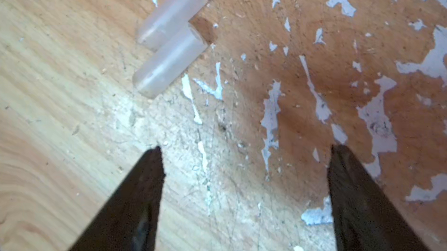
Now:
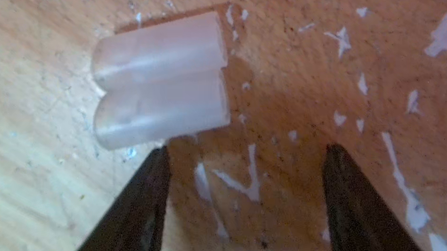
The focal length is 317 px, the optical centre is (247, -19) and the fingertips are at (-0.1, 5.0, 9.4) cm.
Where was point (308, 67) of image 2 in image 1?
[253, 14]
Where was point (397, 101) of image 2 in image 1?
[308, 35]
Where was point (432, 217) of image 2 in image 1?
[332, 112]
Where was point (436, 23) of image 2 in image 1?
out of view
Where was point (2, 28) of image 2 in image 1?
out of view
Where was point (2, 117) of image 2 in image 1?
[71, 45]
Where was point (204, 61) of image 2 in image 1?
[191, 11]
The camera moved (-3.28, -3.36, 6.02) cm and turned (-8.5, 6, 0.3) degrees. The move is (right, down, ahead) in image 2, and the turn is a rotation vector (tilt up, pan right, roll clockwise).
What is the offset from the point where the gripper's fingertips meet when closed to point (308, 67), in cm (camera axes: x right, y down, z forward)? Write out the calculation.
Same point in image 1: (253, 14)
Lens distortion: small
With the camera's turn undone = (253, 14) rotated by (8.5, -6, -0.3) degrees = (220, -33)
Disparity in y = -33 − 67 = -100 px
Pixels from centre = -33 − (-19) = -14 px
Depth = (focal length × move down − pixels from centre × move ahead) / disparity = (317 × (-3.36) − (-14) × 6.02) / (-100) = (-1065.12 − (-84.28)) / (-100) = -980.84 / (-100) = 9.8 cm
Right of the camera ≈ 1.9 cm
Down from the camera ≈ 2.5 cm
Offset = (right, down, depth) − fingertips = (1.9, 2.5, 9.8) − (-0.1, 5.0, 9.4) = (2.0, -2.5, 0.4) cm
Would the fingertips close on that exact spot? no
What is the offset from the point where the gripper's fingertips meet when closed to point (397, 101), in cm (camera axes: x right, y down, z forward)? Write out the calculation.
Same point in image 1: (308, 35)
Lens distortion: small
With the camera's turn undone = (308, 35) rotated by (8.5, -6, -0.3) degrees = (274, -13)
Disparity in x = 274 − 397 = -123 px
Pixels from centre = 274 − 247 = 27 px
Depth = (focal length × move right − pixels from centre × move ahead) / disparity = (317 × (-3.28) − 27 × 6.02) / (-123) = (-1039.76 − 162.54) / (-123) = -1202.3 / (-123) = 9.8 cm
Right of the camera ≈ 4.6 cm
Down from the camera ≈ 3.5 cm
Offset = (right, down, depth) − fingertips = (4.6, 3.5, 9.8) − (-0.1, 5.0, 9.4) = (4.7, -1.5, 0.4) cm
Would the fingertips close on that exact spot? maybe
